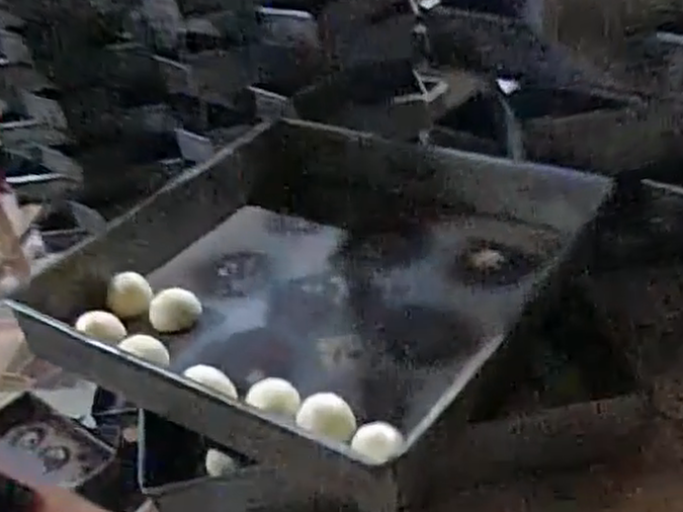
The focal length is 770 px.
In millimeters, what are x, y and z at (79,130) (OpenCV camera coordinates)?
(-584, -274, 1753)

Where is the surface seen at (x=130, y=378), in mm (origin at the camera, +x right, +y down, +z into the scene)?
(-179, 105, 642)

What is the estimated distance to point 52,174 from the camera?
182.2cm

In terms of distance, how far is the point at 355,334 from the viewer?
699mm

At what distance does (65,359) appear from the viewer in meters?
0.669

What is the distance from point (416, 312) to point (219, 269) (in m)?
0.228

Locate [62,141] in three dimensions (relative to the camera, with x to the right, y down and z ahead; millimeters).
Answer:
(-631, -252, 1774)

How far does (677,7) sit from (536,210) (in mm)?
230

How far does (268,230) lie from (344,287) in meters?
0.151

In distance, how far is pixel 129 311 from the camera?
2.474 feet

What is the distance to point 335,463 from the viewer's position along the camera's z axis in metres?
0.577

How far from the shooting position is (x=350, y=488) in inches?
22.72

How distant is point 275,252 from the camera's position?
83.9cm

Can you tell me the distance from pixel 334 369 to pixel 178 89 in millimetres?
1056

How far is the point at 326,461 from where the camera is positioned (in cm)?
57.7

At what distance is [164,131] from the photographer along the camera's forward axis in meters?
1.691
